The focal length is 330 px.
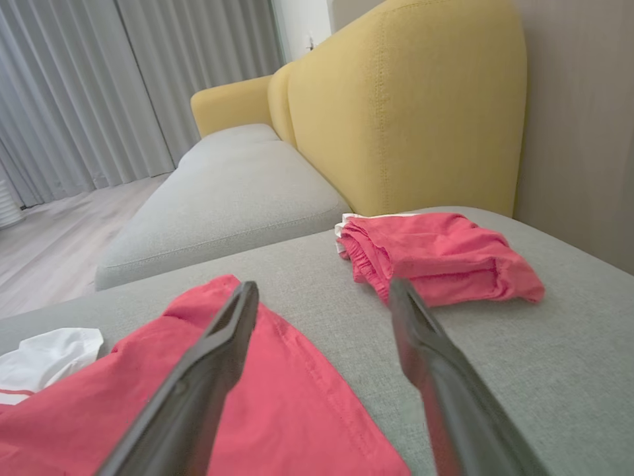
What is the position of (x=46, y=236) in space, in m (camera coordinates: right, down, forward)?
(-1.916, -0.014, 2.265)

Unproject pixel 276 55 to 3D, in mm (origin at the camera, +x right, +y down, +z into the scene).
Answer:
(-427, -1903, 3535)

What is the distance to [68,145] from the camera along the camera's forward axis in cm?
341.7

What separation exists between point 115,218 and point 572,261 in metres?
2.591

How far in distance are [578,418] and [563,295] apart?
12.8cm

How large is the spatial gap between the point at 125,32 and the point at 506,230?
13.046 ft

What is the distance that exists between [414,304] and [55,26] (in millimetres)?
4304

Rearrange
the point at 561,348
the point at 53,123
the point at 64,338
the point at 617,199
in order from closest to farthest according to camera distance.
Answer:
the point at 561,348 < the point at 64,338 < the point at 617,199 < the point at 53,123

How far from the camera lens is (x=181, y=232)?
2.207 feet

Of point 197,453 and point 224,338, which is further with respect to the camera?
point 224,338

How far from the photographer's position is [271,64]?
355.4cm

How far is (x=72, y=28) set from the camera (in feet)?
10.080

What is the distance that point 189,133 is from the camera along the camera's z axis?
362.5 cm

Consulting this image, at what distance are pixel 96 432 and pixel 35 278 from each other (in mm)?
1850

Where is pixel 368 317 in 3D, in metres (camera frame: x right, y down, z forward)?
(0.045, 0.069, 0.279)

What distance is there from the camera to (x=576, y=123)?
52.9 centimetres

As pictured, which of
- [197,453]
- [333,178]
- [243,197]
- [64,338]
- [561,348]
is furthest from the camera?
[333,178]

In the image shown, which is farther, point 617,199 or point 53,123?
point 53,123

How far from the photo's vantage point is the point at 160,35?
3.258 metres

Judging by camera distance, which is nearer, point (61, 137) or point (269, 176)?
point (269, 176)

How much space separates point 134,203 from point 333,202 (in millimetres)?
2411

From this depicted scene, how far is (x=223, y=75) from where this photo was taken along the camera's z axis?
350.0 cm

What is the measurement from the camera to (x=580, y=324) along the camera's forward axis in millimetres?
242
